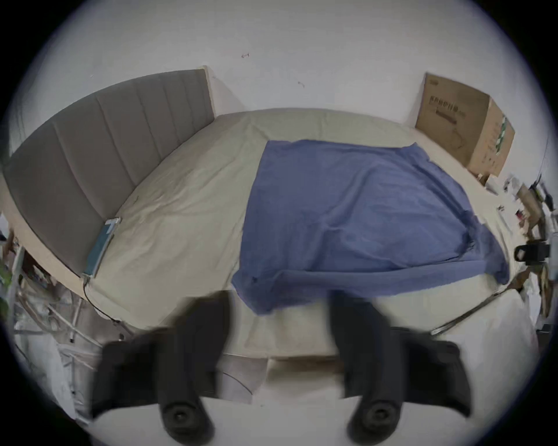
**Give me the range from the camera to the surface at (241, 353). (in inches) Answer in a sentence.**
From where the picture was taken, the surface at (241, 353) is about 5.6 in away.

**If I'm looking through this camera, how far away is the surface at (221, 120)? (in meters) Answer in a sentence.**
The surface at (221, 120) has a depth from the camera of 0.810 m.

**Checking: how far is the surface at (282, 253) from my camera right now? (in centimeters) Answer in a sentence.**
The range from the camera to the surface at (282, 253) is 22.0 cm.

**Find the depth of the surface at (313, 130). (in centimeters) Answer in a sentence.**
The distance from the camera to the surface at (313, 130) is 55.2 cm.

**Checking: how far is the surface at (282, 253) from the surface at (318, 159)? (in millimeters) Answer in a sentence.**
The surface at (282, 253) and the surface at (318, 159) sit about 281 mm from each other.

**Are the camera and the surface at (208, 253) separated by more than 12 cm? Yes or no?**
Yes

